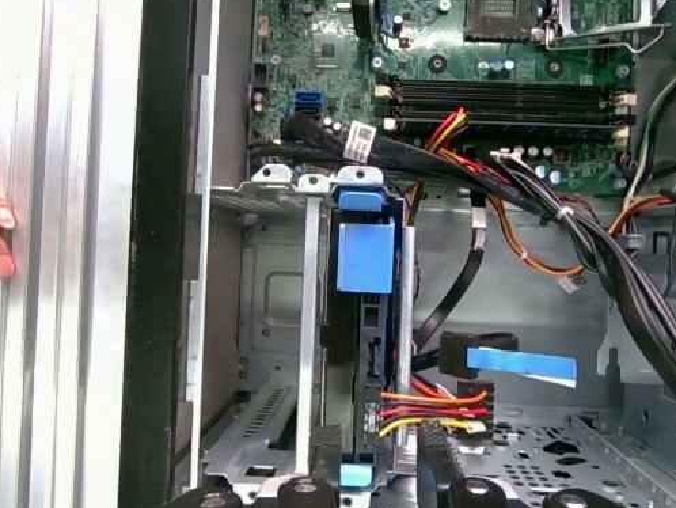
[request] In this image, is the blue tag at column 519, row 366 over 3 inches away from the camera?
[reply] Yep
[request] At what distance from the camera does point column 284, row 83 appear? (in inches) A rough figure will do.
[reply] 14 inches
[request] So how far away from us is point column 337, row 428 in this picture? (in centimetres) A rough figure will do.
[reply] 15 centimetres
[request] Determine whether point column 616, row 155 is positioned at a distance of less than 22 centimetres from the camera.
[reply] Nope
